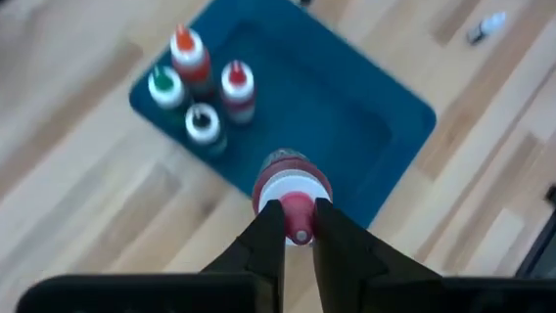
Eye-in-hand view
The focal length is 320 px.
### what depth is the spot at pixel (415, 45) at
About 40.8 cm

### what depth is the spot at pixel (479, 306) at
About 3.5 cm

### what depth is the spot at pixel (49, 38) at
About 35.3 cm

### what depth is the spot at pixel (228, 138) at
About 36.1 cm

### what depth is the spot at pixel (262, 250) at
About 6.9 cm

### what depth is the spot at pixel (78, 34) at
About 35.7 cm

